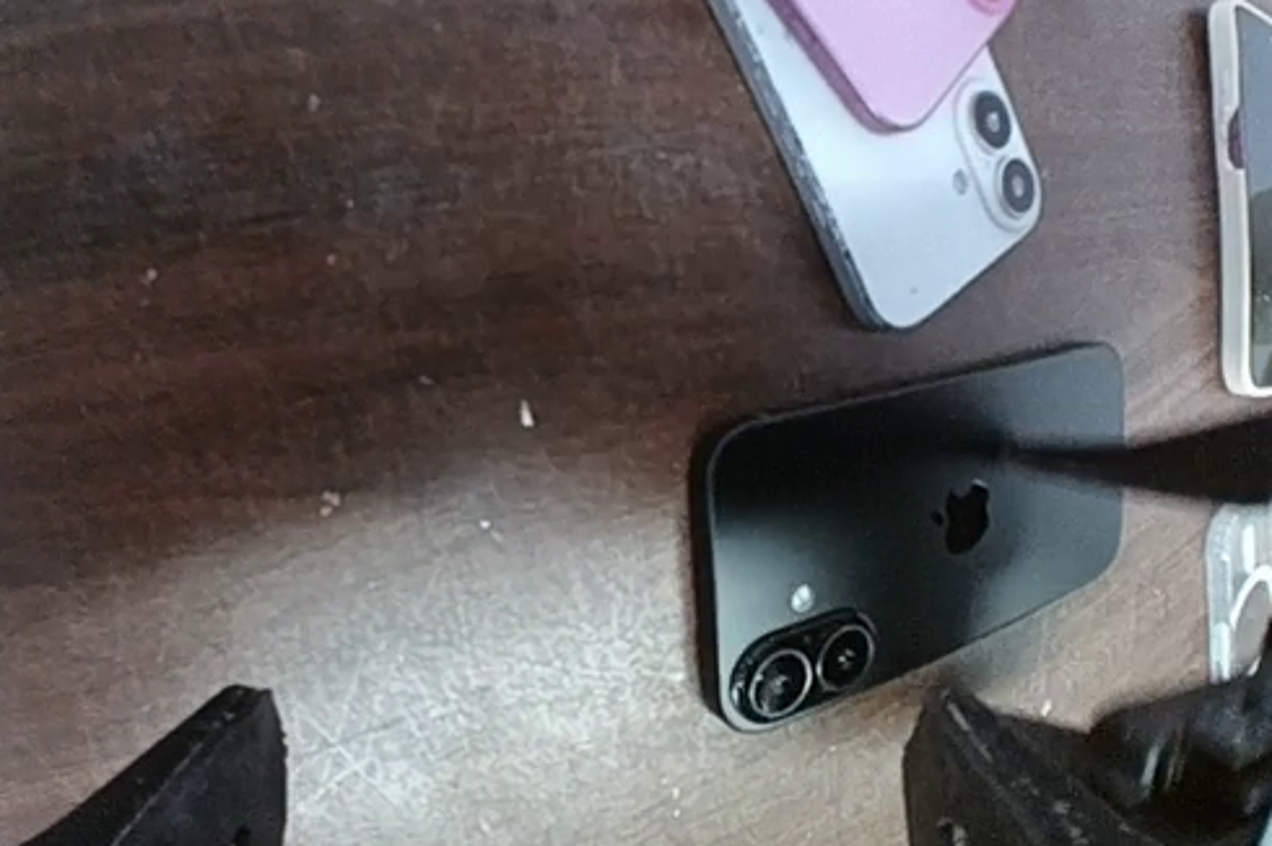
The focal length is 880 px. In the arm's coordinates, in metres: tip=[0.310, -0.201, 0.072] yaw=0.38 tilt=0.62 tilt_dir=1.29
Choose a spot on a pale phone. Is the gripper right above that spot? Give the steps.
Pale phone: pixel (1260, 133)
Where the gripper would land: (454, 601)
Gap right in the image ≈ 0.297 m
Gap up in the image ≈ 0.124 m
Image right, in the arm's axes = (cos(yaw), sin(yaw)) = (cos(0.38), sin(0.38)) = (0.929, 0.371)
Image up, in the arm's axes = (-sin(yaw), cos(yaw)) = (-0.371, 0.929)
Move = gap right · image right + gap up · image up = 0.297 · (0.929, 0.371) + 0.124 · (-0.371, 0.929) = (0.230, 0.225) m
New position = tip + move = (0.310, -0.201) + (0.230, 0.225) = (0.540, 0.024) m
Distance to move = √(0.230² + 0.225²) = 0.322 m
Lined up (within 0.02 m)? 0.322 ≥ 0.02, so no
